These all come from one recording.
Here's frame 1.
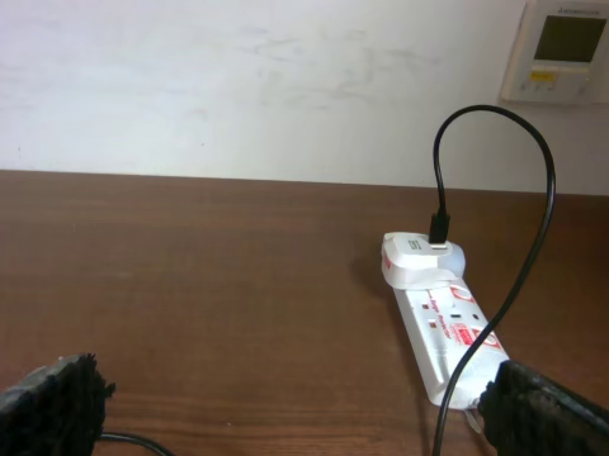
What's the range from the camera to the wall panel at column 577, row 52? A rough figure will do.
53 cm

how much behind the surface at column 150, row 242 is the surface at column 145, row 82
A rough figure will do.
8 cm

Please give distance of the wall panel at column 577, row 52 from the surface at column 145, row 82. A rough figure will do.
56 cm

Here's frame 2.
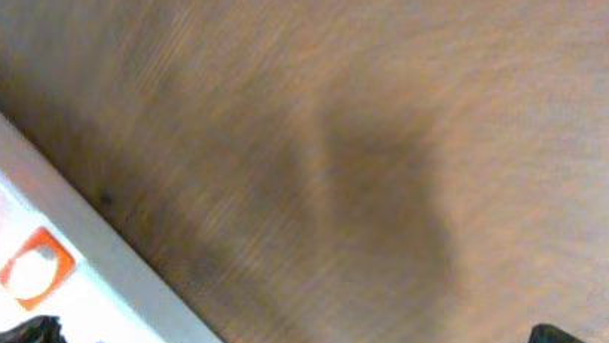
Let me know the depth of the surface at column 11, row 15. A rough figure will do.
15 cm

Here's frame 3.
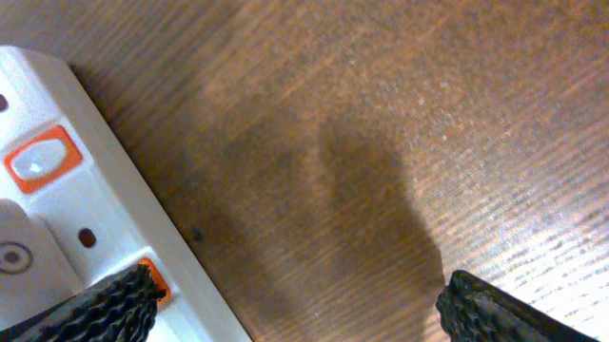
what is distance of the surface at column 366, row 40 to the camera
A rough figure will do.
10 cm

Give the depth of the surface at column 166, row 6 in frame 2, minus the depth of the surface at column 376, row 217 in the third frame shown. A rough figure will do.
3 cm

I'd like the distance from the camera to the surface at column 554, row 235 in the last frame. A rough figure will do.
10 cm

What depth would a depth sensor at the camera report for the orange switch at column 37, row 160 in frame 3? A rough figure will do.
10 cm

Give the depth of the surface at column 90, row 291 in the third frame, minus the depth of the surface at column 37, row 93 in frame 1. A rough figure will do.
-47 cm

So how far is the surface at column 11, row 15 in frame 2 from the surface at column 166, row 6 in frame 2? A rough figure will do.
6 cm

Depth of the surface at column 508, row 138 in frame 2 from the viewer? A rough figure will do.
11 cm

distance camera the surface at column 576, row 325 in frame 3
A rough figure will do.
10 cm

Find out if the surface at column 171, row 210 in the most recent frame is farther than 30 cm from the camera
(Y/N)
N

